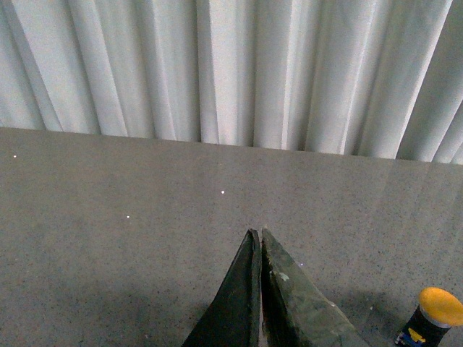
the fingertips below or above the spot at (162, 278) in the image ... above
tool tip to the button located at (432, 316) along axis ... 77 millimetres
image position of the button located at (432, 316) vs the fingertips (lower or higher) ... lower
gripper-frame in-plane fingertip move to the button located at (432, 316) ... right: 165 millimetres, then down: 159 millimetres
